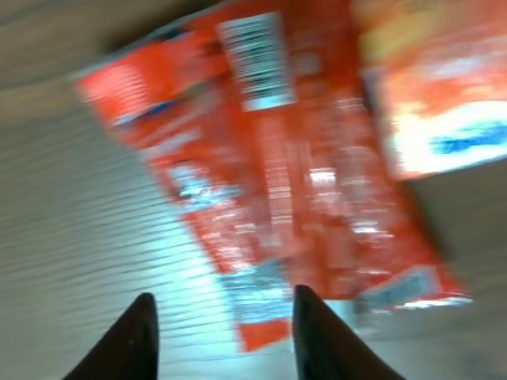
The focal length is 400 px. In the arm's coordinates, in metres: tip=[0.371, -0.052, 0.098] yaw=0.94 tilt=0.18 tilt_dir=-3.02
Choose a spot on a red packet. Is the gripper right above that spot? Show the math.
Red packet: at (294, 168)
Where the gripper would land: (240, 205)
Error right in the picture: about 0.021 m
Error up in the picture: about 0.018 m
Picture right, in the arm's axes = (cos(yaw), sin(yaw)) = (cos(0.94), sin(0.94)) = (0.590, 0.808)
Picture up, in the arm's axes = (-sin(yaw), cos(yaw)) = (-0.808, 0.590)
Move = error right * picture right + error up * picture up = 0.021 * (0.590, 0.808) + 0.018 * (-0.808, 0.590) = (-0.002, 0.028) m
New position = tip + move = (0.371, -0.052) + (-0.002, 0.028) = (0.369, -0.024) m
Length of the move = sqrt((-0.002)^2 + 0.028^2) = 0.028 m
Lined up (within 0.02 m)? 0.028 >= 0.02, so no
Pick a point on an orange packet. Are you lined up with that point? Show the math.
Orange packet: at (449, 67)
Where the gripper would land: (240, 205)
Error right in the picture: about 0.074 m
Error up in the picture: about 0.058 m
Picture right, in the arm's axes = (cos(yaw), sin(yaw)) = (cos(0.94), sin(0.94)) = (0.590, 0.808)
Picture up, in the arm's axes = (-sin(yaw), cos(yaw)) = (-0.808, 0.590)
Move = error right * picture right + error up * picture up = 0.074 * (0.590, 0.808) + 0.058 * (-0.808, 0.590) = (-0.003, 0.094) m
New position = tip + move = (0.371, -0.052) + (-0.003, 0.094) = (0.368, 0.042) m
Length of the move = sqrt((-0.003)^2 + 0.094^2) = 0.094 m
Lined up (within 0.02 m)? 0.094 >= 0.02, so no
